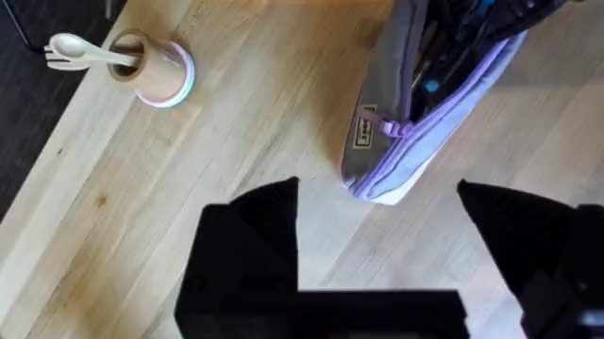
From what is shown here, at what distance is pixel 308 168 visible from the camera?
1.222ft

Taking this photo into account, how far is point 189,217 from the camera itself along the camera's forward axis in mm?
407

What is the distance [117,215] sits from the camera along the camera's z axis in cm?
43.3

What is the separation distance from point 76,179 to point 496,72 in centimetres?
48.8

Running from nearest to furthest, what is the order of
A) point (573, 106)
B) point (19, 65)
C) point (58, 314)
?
point (573, 106)
point (58, 314)
point (19, 65)

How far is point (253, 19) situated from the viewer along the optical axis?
40.1cm

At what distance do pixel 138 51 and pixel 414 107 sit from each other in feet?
0.97

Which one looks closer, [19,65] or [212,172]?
[212,172]

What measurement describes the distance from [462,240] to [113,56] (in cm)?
39.7

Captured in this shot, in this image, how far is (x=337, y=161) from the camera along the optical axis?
14.35 inches

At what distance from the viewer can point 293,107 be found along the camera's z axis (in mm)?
381

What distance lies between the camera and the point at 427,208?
338mm

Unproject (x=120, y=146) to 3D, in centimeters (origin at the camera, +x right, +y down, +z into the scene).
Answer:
(-22.8, -3.4, 43.8)

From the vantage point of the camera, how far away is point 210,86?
0.41 metres

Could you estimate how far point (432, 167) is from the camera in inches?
13.37

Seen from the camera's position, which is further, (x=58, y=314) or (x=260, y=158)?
(x=58, y=314)

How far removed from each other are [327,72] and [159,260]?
29.5 centimetres

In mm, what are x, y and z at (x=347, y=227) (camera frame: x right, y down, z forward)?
(51, 57, 357)

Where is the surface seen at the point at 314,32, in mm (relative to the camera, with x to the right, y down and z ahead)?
(17, -156, 380)

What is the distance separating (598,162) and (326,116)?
25.1 centimetres

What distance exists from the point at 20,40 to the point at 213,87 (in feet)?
5.50

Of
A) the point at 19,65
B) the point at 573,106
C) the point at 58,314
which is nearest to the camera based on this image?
the point at 573,106

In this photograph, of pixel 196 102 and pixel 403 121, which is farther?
pixel 196 102
